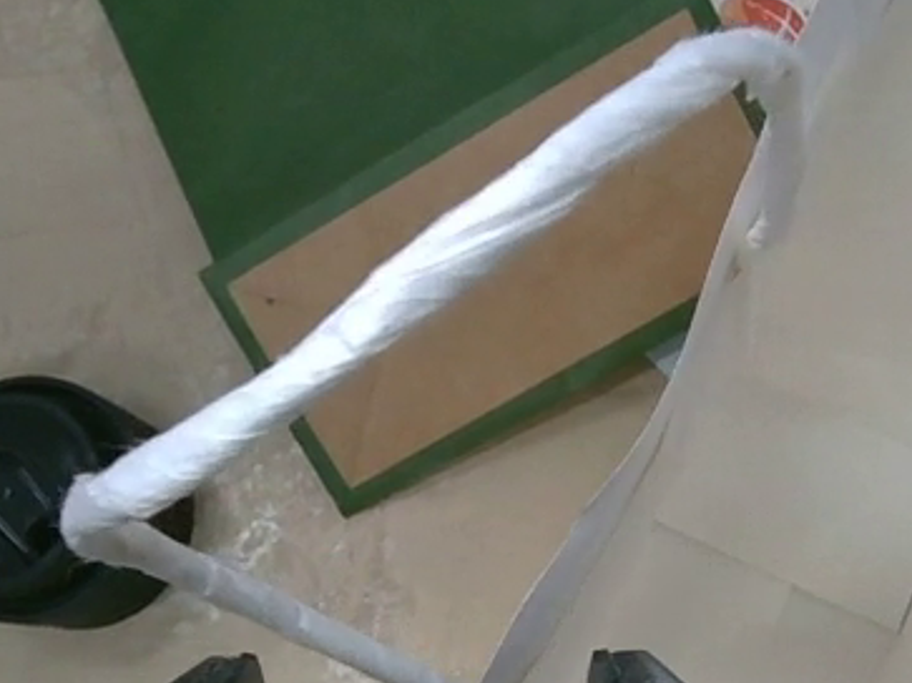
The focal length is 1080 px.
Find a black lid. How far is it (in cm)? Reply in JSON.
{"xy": [28, 433], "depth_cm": 37.3}
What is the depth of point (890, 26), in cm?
18.9
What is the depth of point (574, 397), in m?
0.424
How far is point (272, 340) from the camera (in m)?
0.402
